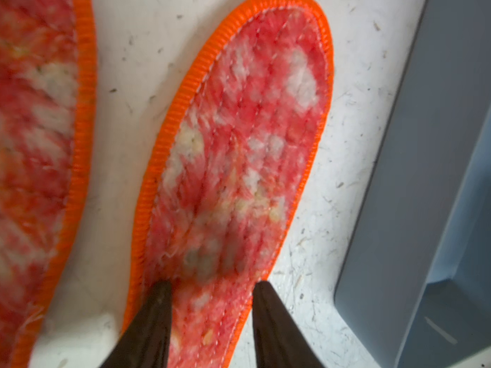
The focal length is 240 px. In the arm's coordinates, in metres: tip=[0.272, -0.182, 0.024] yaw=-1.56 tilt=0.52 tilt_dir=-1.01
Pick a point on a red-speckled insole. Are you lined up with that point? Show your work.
Red-speckled insole: pixel (241, 150)
Going straight down, the gripper lands at: (207, 282)
Offset right in the image ≈ 0.015 m
Offset up in the image ≈ 0.052 m
Image right, in the arm's axes = (cos(yaw), sin(yaw)) = (cos(-1.56), sin(-1.56)) = (0.011, -1.000)
Image up, in the arm's axes = (-sin(yaw), cos(yaw)) = (1.000, 0.011)
Move = offset right * image right + offset up * image up = 0.015 * (0.011, -1.000) + 0.052 * (1.000, 0.011) = (0.052, -0.014) m
Goal = tip + move = (0.272, -0.182) + (0.052, -0.014) = (0.324, -0.196) m
Length of the move = sqrt(0.052^2 + (-0.014)^2) = 0.054 m
Lined up (within 0.02 m)? 0.054 >= 0.02, so no
